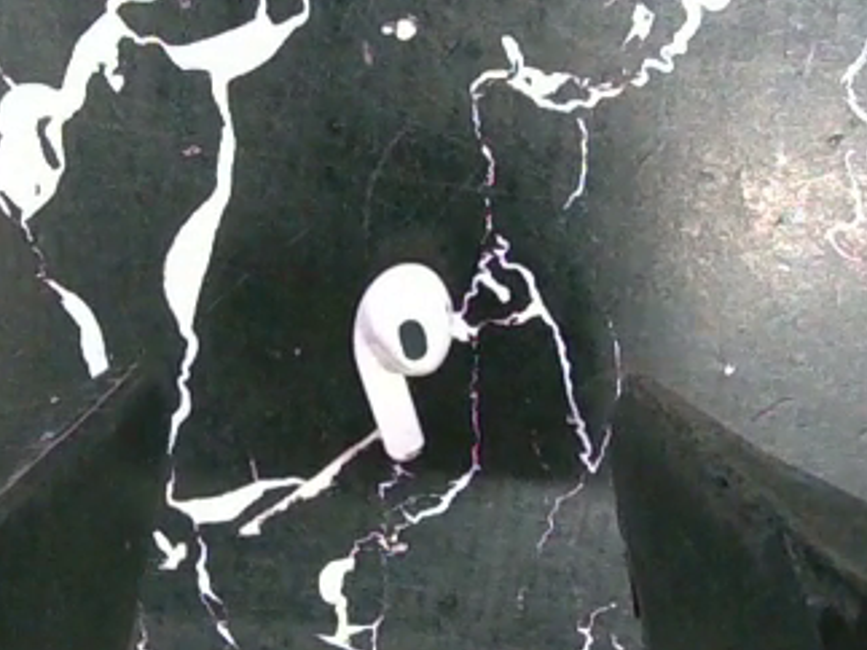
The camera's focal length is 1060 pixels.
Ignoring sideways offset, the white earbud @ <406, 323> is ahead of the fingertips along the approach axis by 0.6 cm.
